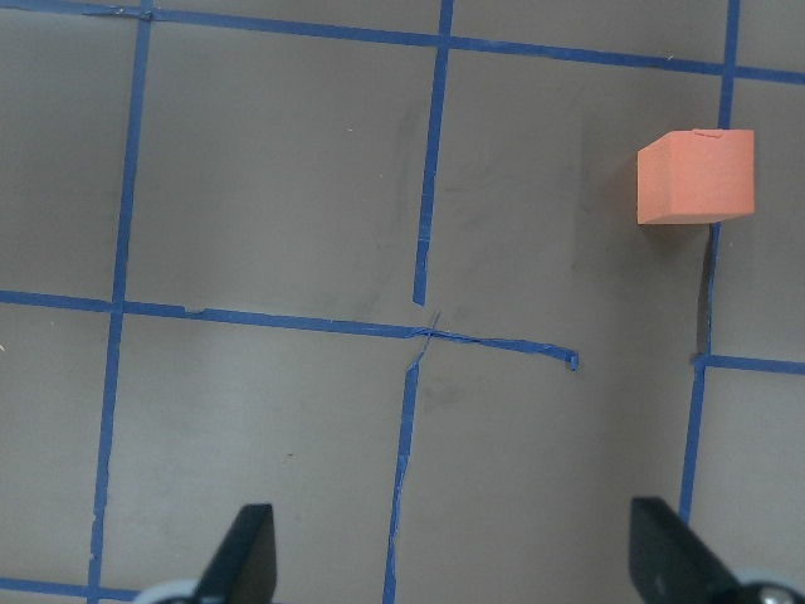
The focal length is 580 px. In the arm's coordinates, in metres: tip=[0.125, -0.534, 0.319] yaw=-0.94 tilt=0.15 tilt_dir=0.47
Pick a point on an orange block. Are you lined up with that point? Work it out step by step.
Orange block: pixel (696, 178)
Where the gripper would land: (415, 391)
Offset right in the picture ≈ 0.203 m
Offset up in the picture ≈ 0.155 m
Picture right, in the arm's axes = (cos(yaw), sin(yaw)) = (cos(-0.94), sin(-0.94)) = (0.590, -0.808)
Picture up, in the arm's axes = (-sin(yaw), cos(yaw)) = (0.808, 0.590)
Move = offset right × picture right + offset up × picture up = 0.203 × (0.590, -0.808) + 0.155 × (0.808, 0.590) = (0.245, -0.073) m
New position = tip + move = (0.125, -0.534) + (0.245, -0.073) = (0.370, -0.607) m
Length of the move = √(0.245² + (-0.073)²) = 0.256 m
Lined up (within 0.02 m)? 0.256 ≥ 0.02, so no
